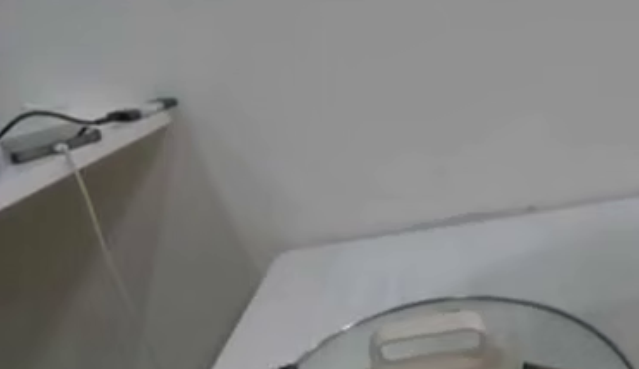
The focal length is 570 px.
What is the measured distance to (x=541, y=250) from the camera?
0.582 metres

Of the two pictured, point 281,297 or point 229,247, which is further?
point 229,247

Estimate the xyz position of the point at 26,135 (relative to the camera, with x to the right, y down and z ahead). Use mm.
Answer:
(-287, -46, 599)

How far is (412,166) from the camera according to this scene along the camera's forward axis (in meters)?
0.704

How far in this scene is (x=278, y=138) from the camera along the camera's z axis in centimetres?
72.8

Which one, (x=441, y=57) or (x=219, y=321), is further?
(x=219, y=321)

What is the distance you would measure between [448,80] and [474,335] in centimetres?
36.8

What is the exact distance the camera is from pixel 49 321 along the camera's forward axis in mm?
883

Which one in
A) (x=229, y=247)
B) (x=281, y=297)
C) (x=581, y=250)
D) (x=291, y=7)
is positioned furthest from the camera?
(x=229, y=247)

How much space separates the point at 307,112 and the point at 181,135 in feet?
0.547

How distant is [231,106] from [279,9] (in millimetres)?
129

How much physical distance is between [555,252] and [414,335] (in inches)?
10.59

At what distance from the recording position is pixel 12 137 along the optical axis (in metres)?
0.607

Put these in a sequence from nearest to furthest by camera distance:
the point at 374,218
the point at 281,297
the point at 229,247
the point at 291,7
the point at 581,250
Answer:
the point at 581,250 < the point at 281,297 < the point at 291,7 < the point at 374,218 < the point at 229,247

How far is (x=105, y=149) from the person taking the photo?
23.39 inches

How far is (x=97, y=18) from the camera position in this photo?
0.731m

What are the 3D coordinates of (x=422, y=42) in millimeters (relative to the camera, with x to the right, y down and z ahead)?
(119, -161, 660)

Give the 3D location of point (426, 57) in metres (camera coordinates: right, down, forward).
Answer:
(0.124, -0.144, 0.664)

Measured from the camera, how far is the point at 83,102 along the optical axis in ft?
2.517

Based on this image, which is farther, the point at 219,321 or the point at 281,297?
the point at 219,321

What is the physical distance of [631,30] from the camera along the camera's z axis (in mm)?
609

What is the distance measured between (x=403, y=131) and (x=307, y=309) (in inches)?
9.76

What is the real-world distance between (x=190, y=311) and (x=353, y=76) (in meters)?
0.409
